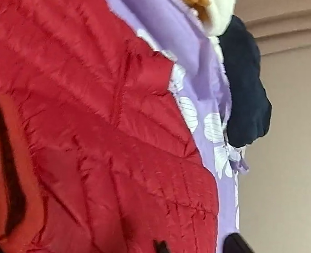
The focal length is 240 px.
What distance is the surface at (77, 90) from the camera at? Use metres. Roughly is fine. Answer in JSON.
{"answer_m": 0.20}
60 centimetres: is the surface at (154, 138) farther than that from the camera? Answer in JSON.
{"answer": false}
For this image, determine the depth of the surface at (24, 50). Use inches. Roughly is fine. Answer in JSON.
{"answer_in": 6}
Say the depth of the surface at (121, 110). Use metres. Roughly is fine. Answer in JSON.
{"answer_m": 0.26}
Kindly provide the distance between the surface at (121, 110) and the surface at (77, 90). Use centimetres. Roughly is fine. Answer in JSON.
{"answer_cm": 7}
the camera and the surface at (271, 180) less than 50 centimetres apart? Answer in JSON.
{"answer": false}
